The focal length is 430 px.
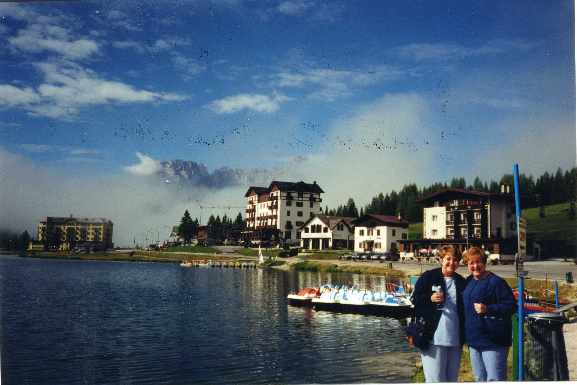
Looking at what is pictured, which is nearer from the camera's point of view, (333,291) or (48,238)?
(333,291)

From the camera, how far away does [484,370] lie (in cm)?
705

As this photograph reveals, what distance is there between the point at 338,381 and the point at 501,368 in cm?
695

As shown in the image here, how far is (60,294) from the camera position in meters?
34.6

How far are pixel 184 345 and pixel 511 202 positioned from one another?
56.1ft

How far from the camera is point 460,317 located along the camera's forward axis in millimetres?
6836

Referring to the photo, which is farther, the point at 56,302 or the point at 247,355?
the point at 56,302

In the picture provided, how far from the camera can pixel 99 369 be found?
14539mm

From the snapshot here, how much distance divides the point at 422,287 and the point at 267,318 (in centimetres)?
1856

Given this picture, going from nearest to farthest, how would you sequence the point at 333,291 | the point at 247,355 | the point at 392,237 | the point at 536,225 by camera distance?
the point at 247,355
the point at 333,291
the point at 536,225
the point at 392,237

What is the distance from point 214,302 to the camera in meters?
30.7

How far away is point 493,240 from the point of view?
22578 millimetres

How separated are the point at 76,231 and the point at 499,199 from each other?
39030mm

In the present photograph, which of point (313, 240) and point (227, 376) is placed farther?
point (313, 240)

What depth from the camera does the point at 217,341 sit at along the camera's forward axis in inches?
727

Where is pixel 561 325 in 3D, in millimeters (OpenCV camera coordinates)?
(4748, 2308, 7516)

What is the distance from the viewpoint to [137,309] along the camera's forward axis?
27281mm

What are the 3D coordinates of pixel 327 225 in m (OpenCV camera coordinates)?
(6.56, 5.61, 73.56)

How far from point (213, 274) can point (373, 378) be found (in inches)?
1940

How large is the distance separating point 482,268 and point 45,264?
83.7 metres

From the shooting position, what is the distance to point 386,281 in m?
42.9

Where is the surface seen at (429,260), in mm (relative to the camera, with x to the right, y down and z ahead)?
(13552, 6494, 41531)

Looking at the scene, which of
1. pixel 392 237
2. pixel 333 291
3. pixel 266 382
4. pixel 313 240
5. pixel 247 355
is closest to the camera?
pixel 266 382
